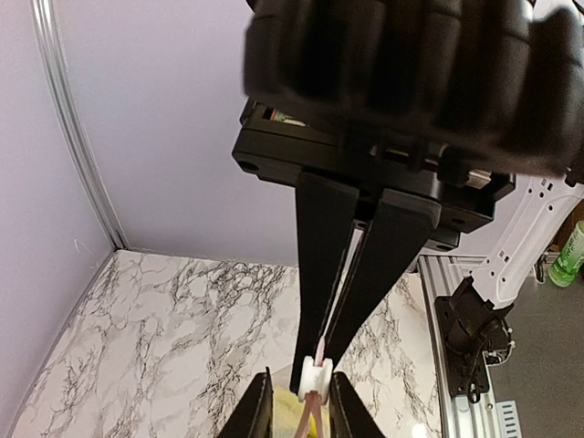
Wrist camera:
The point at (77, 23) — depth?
Roughly 38.2cm.
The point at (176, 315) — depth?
Roughly 53.0cm.
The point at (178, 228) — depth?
Roughly 65.9cm.
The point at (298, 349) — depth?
Roughly 10.2cm.
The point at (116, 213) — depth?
Roughly 65.4cm.
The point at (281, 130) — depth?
Roughly 9.8cm.
